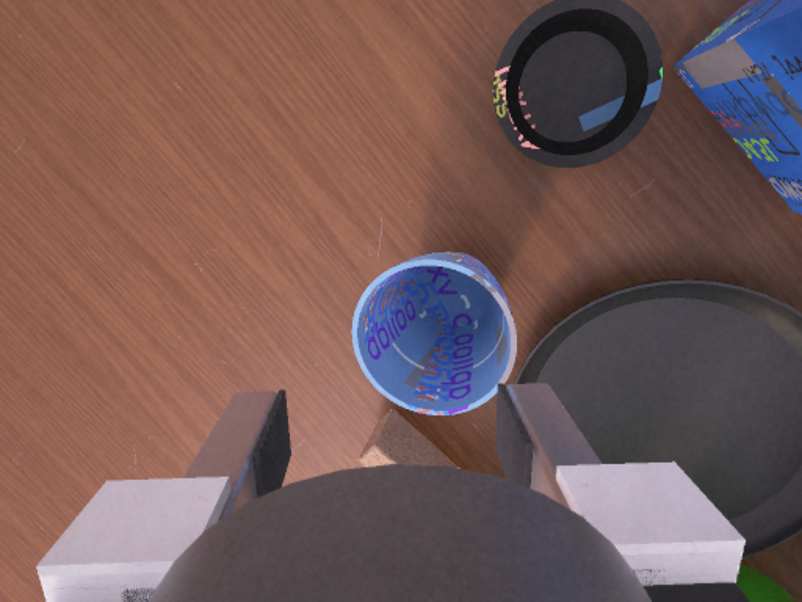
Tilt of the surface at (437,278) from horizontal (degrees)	0°
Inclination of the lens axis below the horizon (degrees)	68°
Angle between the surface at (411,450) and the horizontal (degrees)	90°
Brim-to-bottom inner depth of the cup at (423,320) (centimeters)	5.8 cm
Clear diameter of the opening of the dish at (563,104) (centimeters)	4.7 cm
